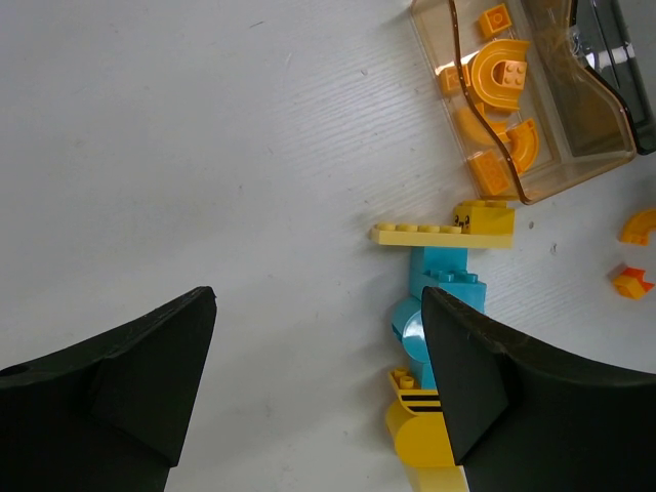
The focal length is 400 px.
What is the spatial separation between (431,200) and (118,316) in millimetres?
247

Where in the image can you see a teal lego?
(466,295)

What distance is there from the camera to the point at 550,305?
1.051 ft

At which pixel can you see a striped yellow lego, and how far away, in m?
(415,410), 0.271 m

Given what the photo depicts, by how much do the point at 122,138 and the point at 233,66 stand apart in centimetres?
9.3

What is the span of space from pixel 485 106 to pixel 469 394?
254 millimetres

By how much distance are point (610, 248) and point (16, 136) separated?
45.1 centimetres

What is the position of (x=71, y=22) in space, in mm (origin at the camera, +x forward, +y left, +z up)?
(270, 176, 156)

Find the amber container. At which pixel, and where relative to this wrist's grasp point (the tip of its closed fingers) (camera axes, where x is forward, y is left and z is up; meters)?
[584, 123], offset (0.130, -0.184, 0.106)

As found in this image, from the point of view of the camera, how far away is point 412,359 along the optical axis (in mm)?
281

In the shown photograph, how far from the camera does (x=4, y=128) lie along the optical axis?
273 millimetres

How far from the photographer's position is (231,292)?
0.977 ft

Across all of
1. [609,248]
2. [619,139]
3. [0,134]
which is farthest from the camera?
[609,248]

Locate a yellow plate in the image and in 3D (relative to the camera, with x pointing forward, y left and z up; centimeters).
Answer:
[441, 234], at (27.5, -7.5, 1.2)

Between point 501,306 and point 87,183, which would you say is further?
point 501,306

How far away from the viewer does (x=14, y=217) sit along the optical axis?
280 millimetres

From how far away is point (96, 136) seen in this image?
0.278 meters

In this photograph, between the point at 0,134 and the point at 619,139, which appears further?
the point at 0,134

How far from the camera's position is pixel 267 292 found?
0.300 meters

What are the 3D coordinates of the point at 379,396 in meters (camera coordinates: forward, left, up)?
(0.316, -0.039, -0.114)

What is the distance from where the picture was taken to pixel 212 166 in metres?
0.287
